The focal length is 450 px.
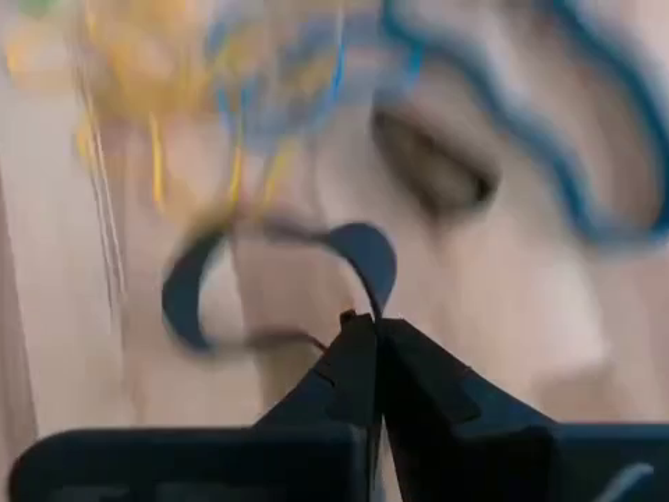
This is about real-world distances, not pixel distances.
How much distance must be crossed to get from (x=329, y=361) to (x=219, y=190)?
0.403 ft

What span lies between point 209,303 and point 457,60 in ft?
0.465

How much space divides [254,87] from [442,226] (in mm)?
96

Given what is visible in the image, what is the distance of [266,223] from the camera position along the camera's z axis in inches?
7.13

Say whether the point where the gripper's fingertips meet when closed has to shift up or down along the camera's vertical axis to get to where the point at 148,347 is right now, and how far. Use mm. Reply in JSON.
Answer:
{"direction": "down", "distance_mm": 19}

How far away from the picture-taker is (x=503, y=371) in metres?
0.171

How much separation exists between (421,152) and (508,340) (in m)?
0.081

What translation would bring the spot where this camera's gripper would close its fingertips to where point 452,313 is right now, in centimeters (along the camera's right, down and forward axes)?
(3.4, 0.5, 6.5)

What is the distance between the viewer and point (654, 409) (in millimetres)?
167

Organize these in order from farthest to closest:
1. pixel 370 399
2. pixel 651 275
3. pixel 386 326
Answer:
pixel 651 275 > pixel 386 326 > pixel 370 399

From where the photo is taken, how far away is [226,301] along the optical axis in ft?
0.583

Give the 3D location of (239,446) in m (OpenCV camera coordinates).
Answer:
(-0.007, 0.015, 0.035)

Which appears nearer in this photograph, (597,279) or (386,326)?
(386,326)

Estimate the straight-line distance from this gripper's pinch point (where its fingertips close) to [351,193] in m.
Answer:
0.084

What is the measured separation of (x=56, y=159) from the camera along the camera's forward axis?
187mm

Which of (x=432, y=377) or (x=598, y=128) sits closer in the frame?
(x=432, y=377)

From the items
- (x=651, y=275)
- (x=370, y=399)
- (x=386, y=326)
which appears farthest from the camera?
(x=651, y=275)

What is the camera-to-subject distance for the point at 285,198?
0.182m

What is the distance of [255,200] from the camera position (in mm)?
183

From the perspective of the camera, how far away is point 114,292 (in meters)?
0.179

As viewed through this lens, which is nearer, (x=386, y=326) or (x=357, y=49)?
(x=386, y=326)

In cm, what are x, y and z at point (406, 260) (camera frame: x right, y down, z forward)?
(2.8, 0.4, 17.7)

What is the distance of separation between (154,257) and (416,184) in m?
0.109

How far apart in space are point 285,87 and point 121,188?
79 mm

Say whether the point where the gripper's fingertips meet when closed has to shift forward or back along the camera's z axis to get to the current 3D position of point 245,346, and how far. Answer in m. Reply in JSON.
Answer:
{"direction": "forward", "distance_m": 0.066}

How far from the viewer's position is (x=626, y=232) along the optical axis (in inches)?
6.92

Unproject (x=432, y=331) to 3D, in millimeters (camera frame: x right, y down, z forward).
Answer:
(38, 31, 173)
